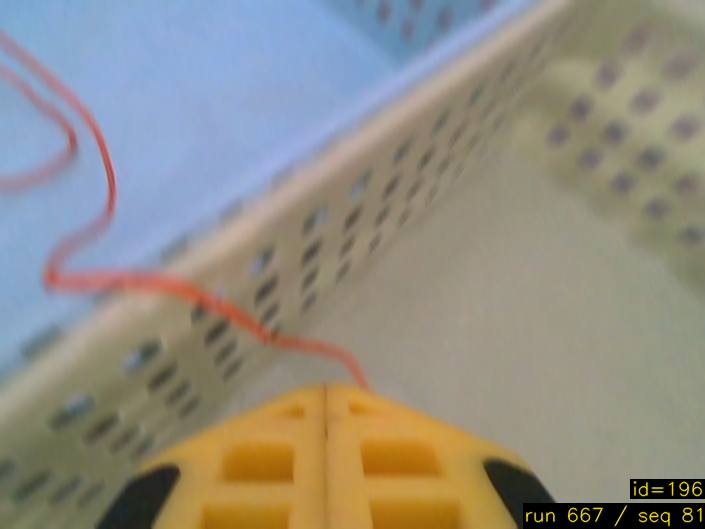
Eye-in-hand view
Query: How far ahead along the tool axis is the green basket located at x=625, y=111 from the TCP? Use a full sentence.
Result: Projected onto the approach axis, the distance from the fingertips to the green basket located at x=625, y=111 comes to 10.3 cm.
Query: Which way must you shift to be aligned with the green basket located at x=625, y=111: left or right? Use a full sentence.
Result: Measured against the claw, the green basket located at x=625, y=111 lies right.
